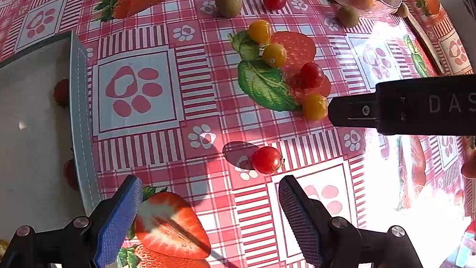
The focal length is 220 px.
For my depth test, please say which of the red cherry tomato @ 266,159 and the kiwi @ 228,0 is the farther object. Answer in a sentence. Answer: I think the kiwi.
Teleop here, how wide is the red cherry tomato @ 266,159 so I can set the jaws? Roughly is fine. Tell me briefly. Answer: About 0.02 m, judging by the image.
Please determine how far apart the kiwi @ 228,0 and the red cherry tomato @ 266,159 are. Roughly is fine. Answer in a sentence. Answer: My estimate is 0.14 m.
